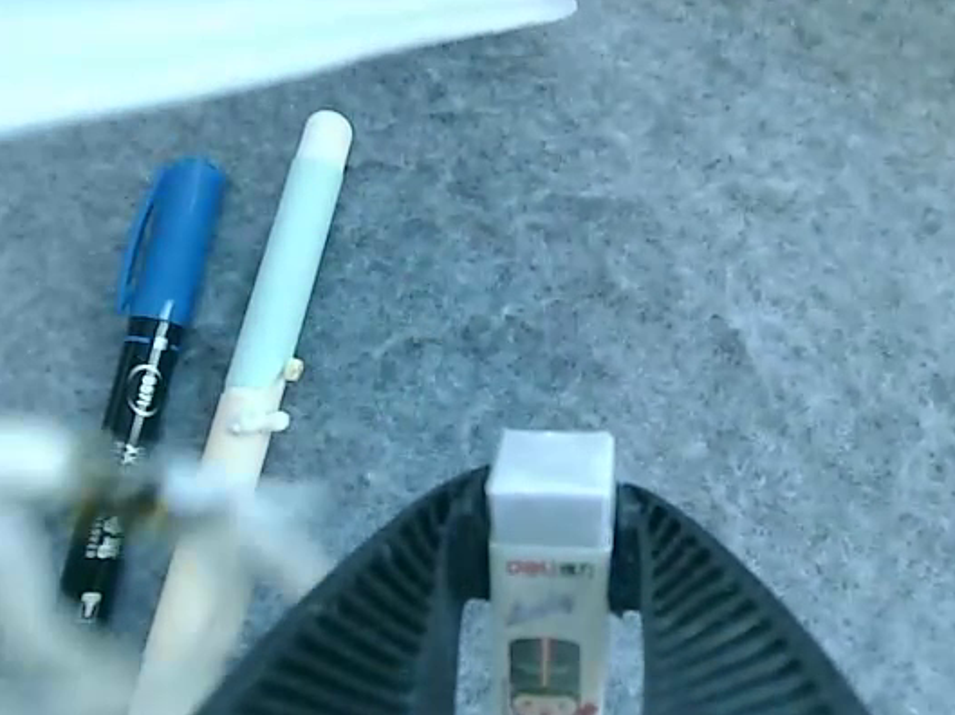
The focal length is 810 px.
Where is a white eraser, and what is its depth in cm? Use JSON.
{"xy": [547, 631], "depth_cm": 12.0}
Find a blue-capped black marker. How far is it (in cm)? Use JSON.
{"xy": [150, 334], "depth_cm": 18.0}
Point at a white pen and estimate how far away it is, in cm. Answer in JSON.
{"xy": [266, 343], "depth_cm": 18.2}
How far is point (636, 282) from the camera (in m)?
0.199
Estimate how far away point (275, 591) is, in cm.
17.6
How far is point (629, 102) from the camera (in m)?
0.213
